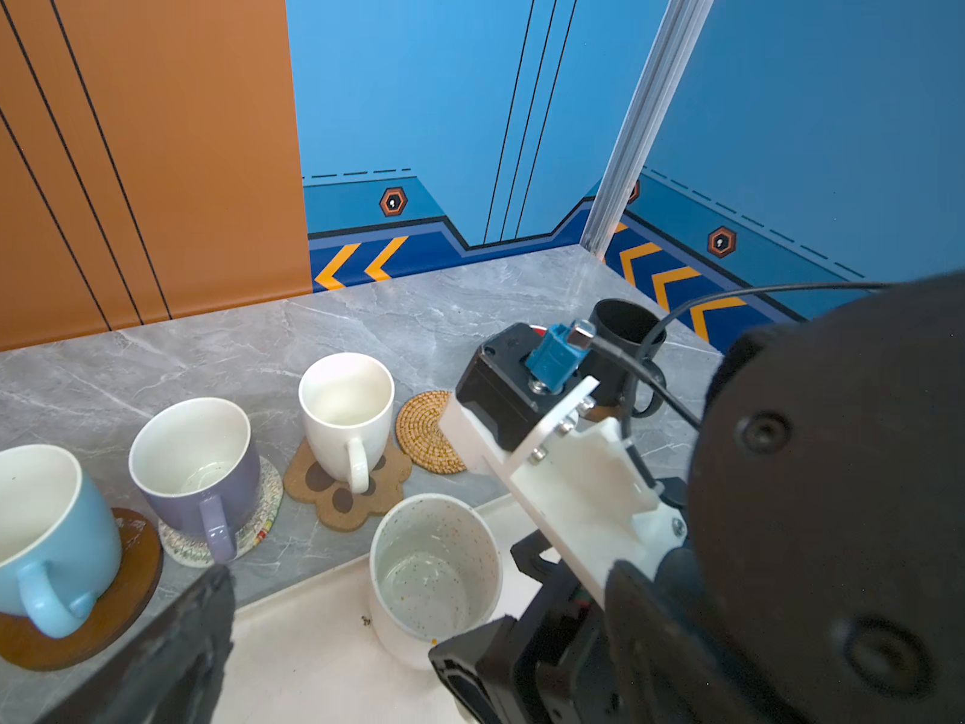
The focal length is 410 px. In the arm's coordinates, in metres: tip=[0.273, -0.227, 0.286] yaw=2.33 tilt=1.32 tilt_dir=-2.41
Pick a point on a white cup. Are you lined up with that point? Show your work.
White cup: at (346, 385)
Spot straight below the gripper: below the picture
Offset right in the picture ≈ -0.047 m
Offset up in the picture ≈ 0.244 m
Picture right, in the arm's axes = (cos(yaw), sin(yaw)) = (cos(2.33), sin(2.33)) = (-0.688, 0.725)
Picture up, in the arm's axes = (-sin(yaw), cos(yaw)) = (-0.725, -0.688)
Move = offset right × picture right + offset up × picture up = -0.047 × (-0.688, 0.725) + 0.244 × (-0.725, -0.688) = (-0.145, -0.202) m
New position = tip + move = (0.273, -0.227) + (-0.145, -0.202) = (0.128, -0.429) m
Length of the move = √((-0.145)² + (-0.202)²) = 0.249 m
Lined up (within 0.02 m)? 0.249 ≥ 0.02, so no
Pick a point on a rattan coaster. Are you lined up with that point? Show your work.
Rattan coaster: at (422, 441)
Spot straight below the gripper: below the picture
Offset right in the picture ≈ 0.037 m
Offset up in the picture ≈ 0.243 m
Picture right, in the arm's axes = (cos(yaw), sin(yaw)) = (cos(2.33), sin(2.33)) = (-0.688, 0.725)
Picture up, in the arm's axes = (-sin(yaw), cos(yaw)) = (-0.725, -0.688)
Move = offset right × picture right + offset up × picture up = 0.037 × (-0.688, 0.725) + 0.243 × (-0.725, -0.688) = (-0.202, -0.140) m
New position = tip + move = (0.273, -0.227) + (-0.202, -0.140) = (0.071, -0.367) m
Length of the move = √((-0.202)² + (-0.140)²) = 0.246 m
Lined up (within 0.02 m)? 0.246 ≥ 0.02, so no
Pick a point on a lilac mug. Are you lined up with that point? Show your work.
Lilac mug: at (193, 461)
Spot straight below the gripper: below the picture
Offset right in the picture ≈ -0.179 m
Offset up in the picture ≈ 0.188 m
Picture right, in the arm's axes = (cos(yaw), sin(yaw)) = (cos(2.33), sin(2.33)) = (-0.688, 0.725)
Picture up, in the arm's axes = (-sin(yaw), cos(yaw)) = (-0.725, -0.688)
Move = offset right × picture right + offset up × picture up = -0.179 × (-0.688, 0.725) + 0.188 × (-0.725, -0.688) = (-0.013, -0.259) m
New position = tip + move = (0.273, -0.227) + (-0.013, -0.259) = (0.260, -0.486) m
Length of the move = √((-0.013)² + (-0.259)²) = 0.259 m
Lined up (within 0.02 m)? 0.259 ≥ 0.02, so no
